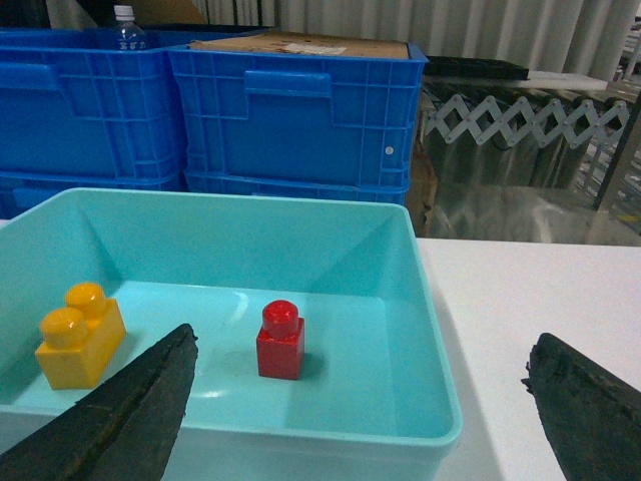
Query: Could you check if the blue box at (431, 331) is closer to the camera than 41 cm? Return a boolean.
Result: true
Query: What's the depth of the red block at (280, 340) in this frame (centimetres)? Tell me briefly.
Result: The red block at (280, 340) has a depth from the camera of 28.7 cm.
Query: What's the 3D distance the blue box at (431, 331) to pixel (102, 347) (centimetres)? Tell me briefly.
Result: Straight-line distance, the blue box at (431, 331) to pixel (102, 347): 24.2 cm.
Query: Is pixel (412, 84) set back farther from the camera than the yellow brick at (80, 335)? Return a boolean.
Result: true
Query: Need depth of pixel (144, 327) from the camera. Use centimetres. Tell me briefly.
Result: The estimated depth of pixel (144, 327) from the camera is 35.1 cm.
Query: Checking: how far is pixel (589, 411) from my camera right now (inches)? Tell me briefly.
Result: The distance from the camera to pixel (589, 411) is 3.2 in.
